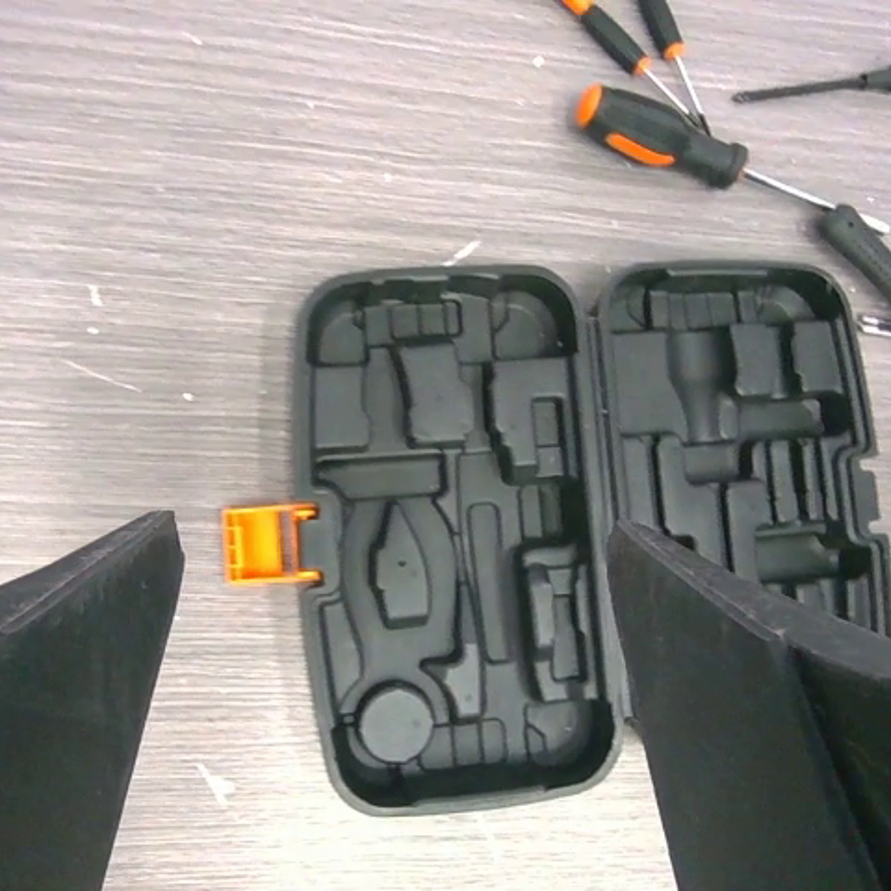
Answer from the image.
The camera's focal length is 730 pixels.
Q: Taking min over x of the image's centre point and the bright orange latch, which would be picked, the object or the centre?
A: the object
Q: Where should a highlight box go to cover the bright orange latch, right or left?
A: left
